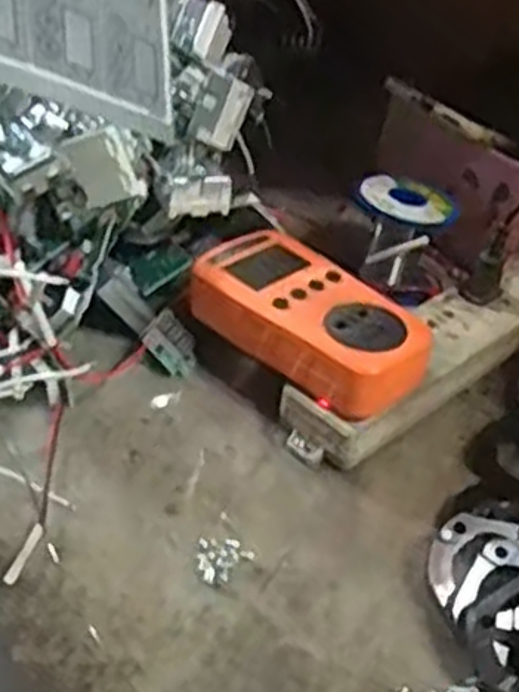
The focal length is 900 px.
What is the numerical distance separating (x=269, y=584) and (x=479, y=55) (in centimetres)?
53.8

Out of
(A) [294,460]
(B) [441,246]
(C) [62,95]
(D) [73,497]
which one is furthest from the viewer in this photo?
(B) [441,246]

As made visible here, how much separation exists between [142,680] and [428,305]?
0.279m

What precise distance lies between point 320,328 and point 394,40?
1.412 ft

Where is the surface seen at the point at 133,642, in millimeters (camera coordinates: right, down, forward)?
(-52, 124, 374)

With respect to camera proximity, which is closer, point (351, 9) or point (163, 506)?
point (163, 506)

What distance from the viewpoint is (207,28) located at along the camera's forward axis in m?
0.511

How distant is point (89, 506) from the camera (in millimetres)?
422

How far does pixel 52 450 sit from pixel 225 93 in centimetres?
20.8

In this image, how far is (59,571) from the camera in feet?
1.285

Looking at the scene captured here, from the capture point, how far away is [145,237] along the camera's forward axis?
0.536 meters

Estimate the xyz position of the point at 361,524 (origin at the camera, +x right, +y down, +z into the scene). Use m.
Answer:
(0.050, 0.088, 0.439)

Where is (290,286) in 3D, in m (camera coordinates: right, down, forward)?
(0.016, -0.031, 0.469)

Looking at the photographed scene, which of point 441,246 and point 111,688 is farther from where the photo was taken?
point 441,246

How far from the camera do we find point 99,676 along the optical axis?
36.1 centimetres

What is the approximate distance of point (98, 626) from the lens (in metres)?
0.376

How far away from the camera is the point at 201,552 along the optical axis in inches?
15.96

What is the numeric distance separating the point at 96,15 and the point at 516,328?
0.982 feet

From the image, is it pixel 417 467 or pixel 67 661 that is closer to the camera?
pixel 67 661

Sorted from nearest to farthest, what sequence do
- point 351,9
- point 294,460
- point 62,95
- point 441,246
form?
point 62,95
point 294,460
point 441,246
point 351,9

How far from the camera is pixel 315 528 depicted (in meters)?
0.432

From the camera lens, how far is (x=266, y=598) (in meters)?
0.396

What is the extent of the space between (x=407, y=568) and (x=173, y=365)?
0.555 ft
